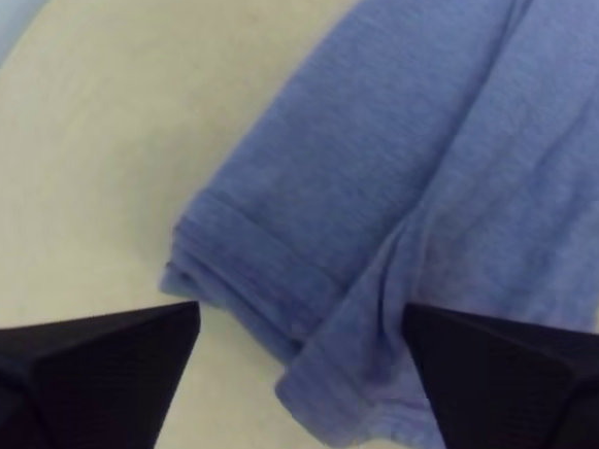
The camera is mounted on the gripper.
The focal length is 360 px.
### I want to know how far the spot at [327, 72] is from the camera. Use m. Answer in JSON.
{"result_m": 0.155}

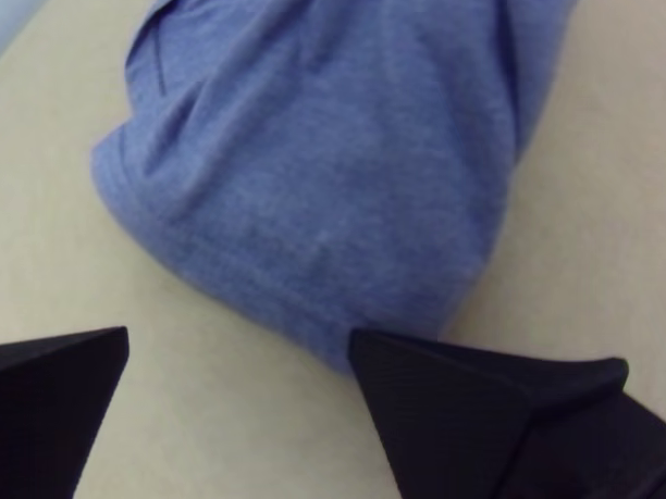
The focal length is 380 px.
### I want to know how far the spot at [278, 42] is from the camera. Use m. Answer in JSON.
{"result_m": 0.115}

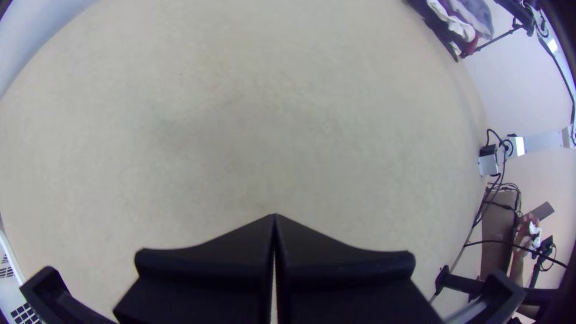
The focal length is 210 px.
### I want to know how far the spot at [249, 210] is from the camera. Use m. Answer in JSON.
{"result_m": 0.189}

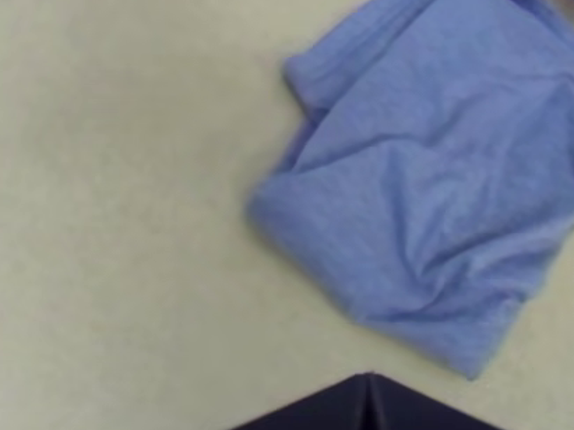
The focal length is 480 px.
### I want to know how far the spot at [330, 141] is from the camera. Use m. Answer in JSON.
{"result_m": 0.253}

